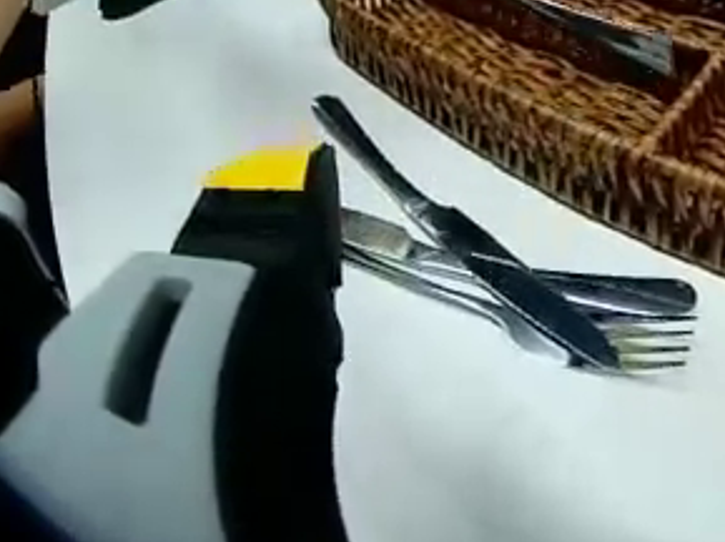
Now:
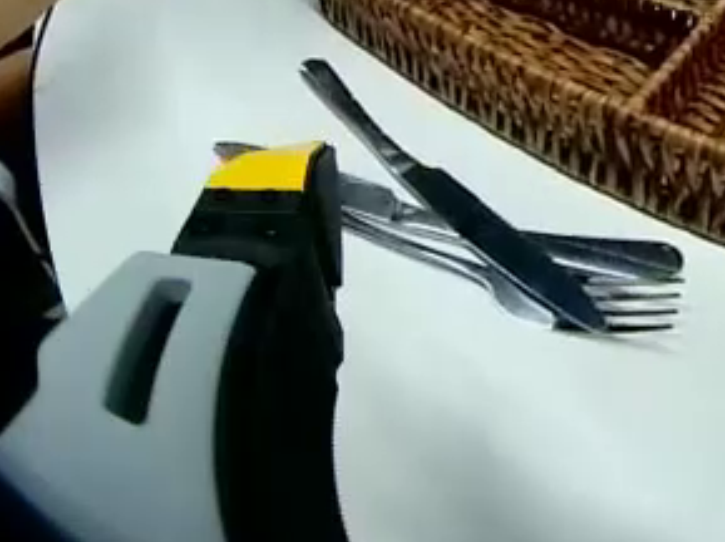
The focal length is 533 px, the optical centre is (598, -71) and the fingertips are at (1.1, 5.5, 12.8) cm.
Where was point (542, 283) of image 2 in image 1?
[556, 319]
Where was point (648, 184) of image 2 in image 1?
[661, 222]
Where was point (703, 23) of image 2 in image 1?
[715, 59]
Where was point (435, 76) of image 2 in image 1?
[447, 114]
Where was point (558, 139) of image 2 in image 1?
[571, 178]
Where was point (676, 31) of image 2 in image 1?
[687, 67]
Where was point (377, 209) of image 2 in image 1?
[391, 246]
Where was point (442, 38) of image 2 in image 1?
[453, 77]
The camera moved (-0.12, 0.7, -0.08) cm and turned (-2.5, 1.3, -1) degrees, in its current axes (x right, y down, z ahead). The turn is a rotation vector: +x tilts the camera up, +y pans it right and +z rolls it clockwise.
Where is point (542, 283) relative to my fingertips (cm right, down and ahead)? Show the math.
Match in image 1: (556, 319)
Lens distortion: too large to triangulate
Estimated depth ≈ 15.8 cm
Right of the camera ≈ -2.0 cm
Down from the camera ≈ 12.6 cm
Offset = (right, down, depth) − fingertips = (-2.0, 12.6, 15.8) − (1.1, 5.5, 12.8) = (-3.1, 7.1, 3.0) cm
Is that point where the fingertips would close? no
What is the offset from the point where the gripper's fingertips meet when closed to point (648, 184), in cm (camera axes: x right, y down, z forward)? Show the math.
Match in image 1: (661, 222)
Lens distortion: too large to triangulate
Estimated depth ≈ 19.0 cm
Right of the camera ≈ 2.0 cm
Down from the camera ≈ 10.0 cm
Offset = (right, down, depth) − fingertips = (2.0, 10.0, 19.0) − (1.1, 5.5, 12.8) = (0.9, 4.5, 6.2) cm
Is that point where the fingertips would close? no
